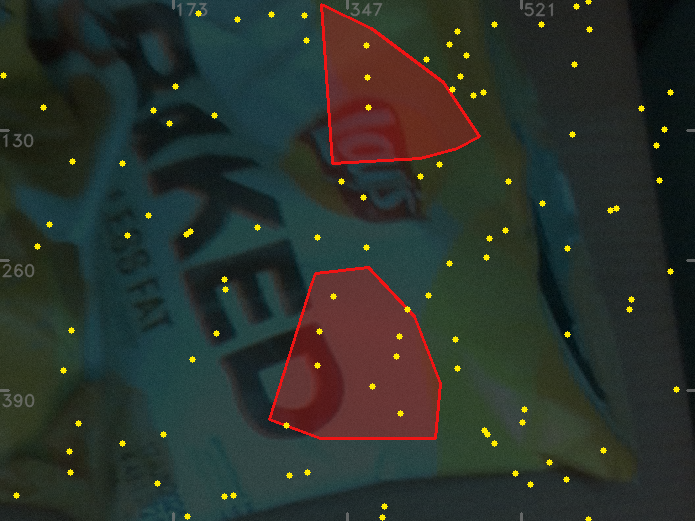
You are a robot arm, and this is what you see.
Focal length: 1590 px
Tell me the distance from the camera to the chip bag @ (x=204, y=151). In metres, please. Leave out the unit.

0.279

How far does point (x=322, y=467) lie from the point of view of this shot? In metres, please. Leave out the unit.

0.287

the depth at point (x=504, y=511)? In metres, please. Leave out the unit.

0.309

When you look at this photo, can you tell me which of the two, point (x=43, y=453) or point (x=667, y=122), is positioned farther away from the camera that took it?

point (x=667, y=122)

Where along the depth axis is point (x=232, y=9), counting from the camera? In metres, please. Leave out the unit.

0.250

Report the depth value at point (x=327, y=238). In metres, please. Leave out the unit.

0.289

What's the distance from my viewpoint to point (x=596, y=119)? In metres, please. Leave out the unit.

0.324

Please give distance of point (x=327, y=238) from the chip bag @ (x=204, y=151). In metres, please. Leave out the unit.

0.028

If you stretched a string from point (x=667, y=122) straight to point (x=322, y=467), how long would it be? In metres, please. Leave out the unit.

0.485

